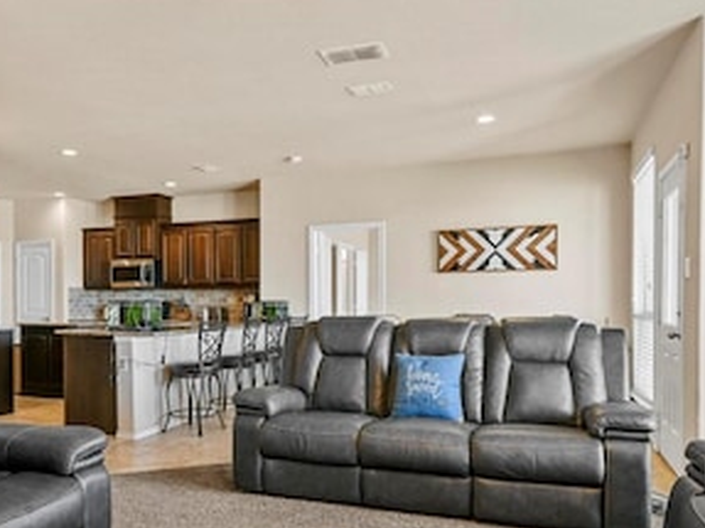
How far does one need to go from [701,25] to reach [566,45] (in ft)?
2.34

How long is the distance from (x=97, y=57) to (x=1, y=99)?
123 cm

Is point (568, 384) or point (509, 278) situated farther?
point (509, 278)

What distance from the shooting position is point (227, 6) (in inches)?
140

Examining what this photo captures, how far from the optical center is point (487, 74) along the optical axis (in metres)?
4.83

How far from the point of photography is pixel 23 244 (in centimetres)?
904

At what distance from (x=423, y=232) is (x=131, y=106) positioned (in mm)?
3708

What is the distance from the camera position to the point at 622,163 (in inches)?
281

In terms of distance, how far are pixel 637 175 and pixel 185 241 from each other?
5497 mm

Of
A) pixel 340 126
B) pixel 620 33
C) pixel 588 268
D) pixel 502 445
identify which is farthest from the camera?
pixel 588 268

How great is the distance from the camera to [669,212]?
16.2ft

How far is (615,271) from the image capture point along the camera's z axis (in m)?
7.14

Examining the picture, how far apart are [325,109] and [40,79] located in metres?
2.22

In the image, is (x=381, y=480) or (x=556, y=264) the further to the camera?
(x=556, y=264)

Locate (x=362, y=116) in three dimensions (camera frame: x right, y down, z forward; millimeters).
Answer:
(45, -1247, 5734)

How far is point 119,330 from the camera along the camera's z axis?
5.64 metres

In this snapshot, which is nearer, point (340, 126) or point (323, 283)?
point (340, 126)

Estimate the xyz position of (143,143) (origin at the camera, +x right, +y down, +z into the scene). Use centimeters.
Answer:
(-207, -116, 623)

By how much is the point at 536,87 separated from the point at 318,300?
3.79m

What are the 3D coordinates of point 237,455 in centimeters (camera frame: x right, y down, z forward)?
(-71, 116, 376)

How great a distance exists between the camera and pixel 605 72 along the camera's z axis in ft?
16.0

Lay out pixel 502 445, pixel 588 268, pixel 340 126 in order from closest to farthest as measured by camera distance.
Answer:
pixel 502 445 < pixel 340 126 < pixel 588 268

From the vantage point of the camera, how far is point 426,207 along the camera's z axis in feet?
25.2
